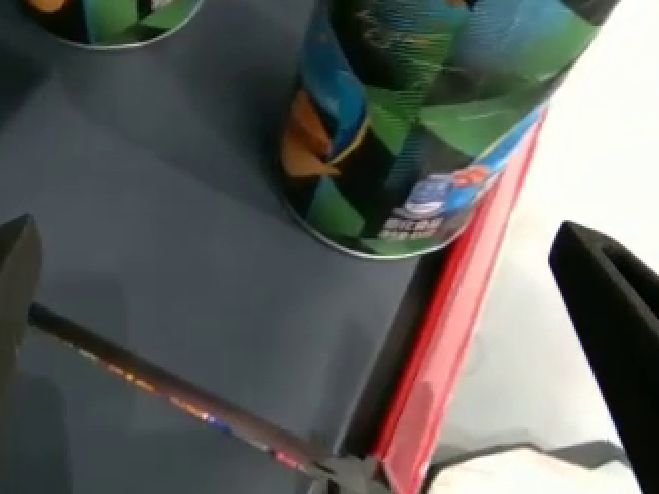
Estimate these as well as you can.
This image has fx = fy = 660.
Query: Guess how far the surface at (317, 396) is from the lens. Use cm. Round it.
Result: 18cm
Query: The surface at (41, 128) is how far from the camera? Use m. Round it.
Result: 0.20m
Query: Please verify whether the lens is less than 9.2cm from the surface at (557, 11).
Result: no
